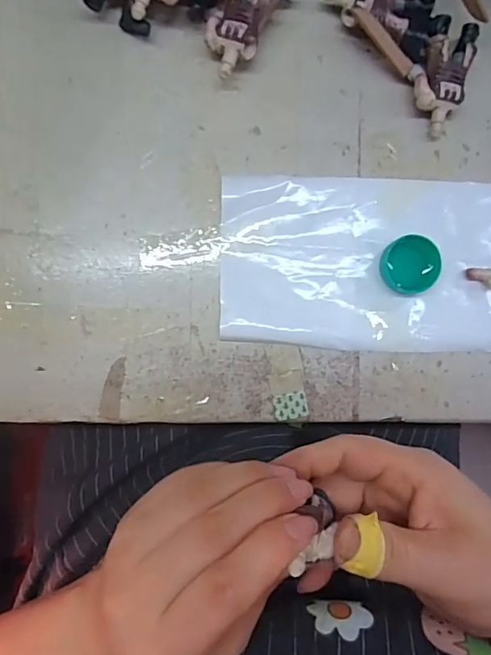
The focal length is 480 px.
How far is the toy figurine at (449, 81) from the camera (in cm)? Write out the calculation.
Edges: (465, 23), (432, 139)
Real size ≈ 6.7 cm
Size in pixels = √((465 - 432)² + (139 - 23)²) = 121 px
Distance from the camera = focal length · real size / size in pixels = 480 · 6.7 / 121 = 26.6 cm
